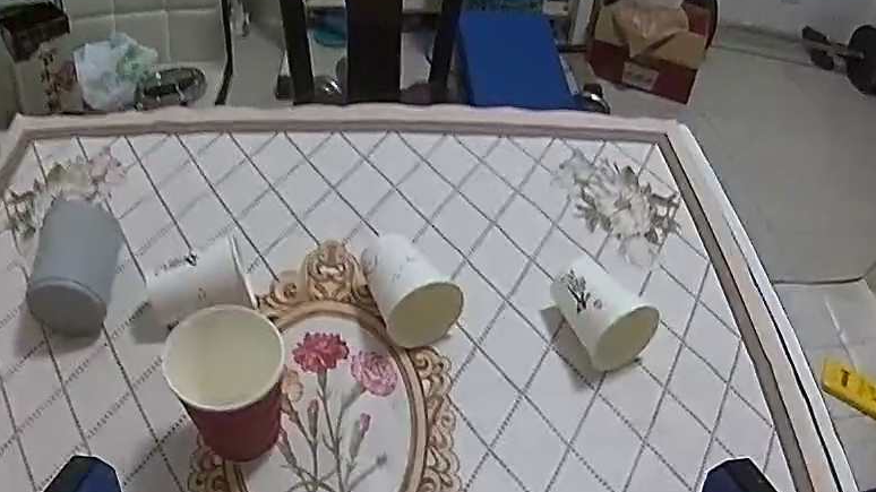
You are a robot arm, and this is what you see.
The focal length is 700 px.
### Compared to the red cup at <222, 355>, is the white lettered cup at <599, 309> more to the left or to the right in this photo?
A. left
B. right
B.

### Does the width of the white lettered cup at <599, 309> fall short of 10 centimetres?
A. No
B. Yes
B.

